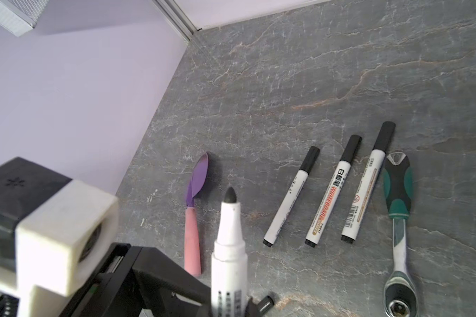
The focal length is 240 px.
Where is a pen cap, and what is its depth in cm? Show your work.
Location: (310, 159)
Opposite edges: (304, 171), (316, 147)
Size in pixels = √((316 - 304)² + (171 - 147)²) = 27 px
True size ≈ 3.4 cm
Distance = focal length × true size / size in pixels = 240 × 3.4 / 27 = 30.2 cm
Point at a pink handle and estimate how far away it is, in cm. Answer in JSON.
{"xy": [193, 263], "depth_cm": 35.8}
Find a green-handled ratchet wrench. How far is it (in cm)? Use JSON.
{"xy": [401, 305], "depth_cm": 19.8}
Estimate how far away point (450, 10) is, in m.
0.277
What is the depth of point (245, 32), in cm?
50.4
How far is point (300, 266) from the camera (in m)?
0.283
